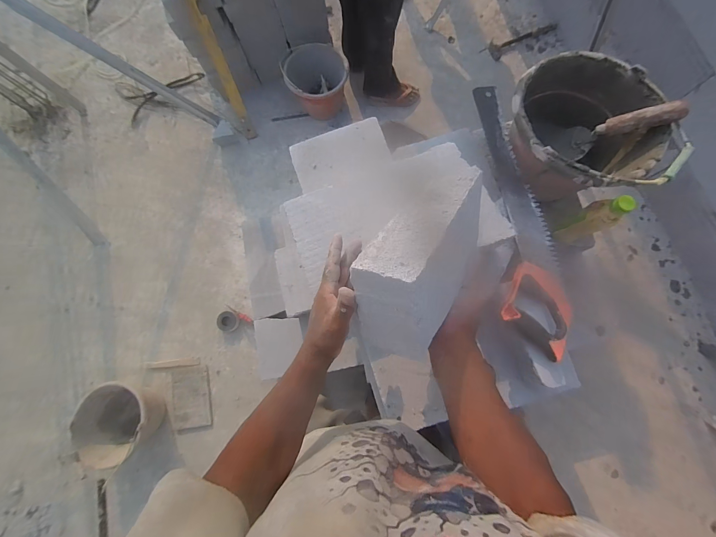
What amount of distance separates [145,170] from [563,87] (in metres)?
1.673

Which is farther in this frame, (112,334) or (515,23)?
(515,23)

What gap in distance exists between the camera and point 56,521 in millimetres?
1295

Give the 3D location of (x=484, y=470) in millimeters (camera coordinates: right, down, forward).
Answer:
(137, 219, 337)

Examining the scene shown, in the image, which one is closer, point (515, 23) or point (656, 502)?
point (656, 502)

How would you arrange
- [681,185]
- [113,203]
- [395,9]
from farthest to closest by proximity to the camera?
[113,203]
[681,185]
[395,9]

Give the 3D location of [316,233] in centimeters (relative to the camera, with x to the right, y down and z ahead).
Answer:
(-7.3, -6.2, 54.1)

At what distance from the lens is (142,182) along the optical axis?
1.467 m

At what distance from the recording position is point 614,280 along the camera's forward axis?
1.297 meters

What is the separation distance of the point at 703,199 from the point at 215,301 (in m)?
1.968

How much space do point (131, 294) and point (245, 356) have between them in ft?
1.923

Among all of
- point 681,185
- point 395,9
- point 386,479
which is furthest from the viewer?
point 681,185

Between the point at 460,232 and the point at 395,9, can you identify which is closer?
the point at 460,232

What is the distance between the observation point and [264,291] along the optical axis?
1.230m

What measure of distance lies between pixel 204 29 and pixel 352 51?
58.9cm

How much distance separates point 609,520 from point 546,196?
125.2 cm

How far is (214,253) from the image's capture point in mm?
1411

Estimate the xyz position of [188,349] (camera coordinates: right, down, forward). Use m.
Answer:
(-0.739, 0.353, 1.353)

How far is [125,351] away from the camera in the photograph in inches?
52.77

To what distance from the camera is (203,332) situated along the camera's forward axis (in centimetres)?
133.9

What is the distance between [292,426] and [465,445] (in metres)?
0.202

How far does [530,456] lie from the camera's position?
1.081 feet

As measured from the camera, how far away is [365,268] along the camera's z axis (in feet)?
1.002
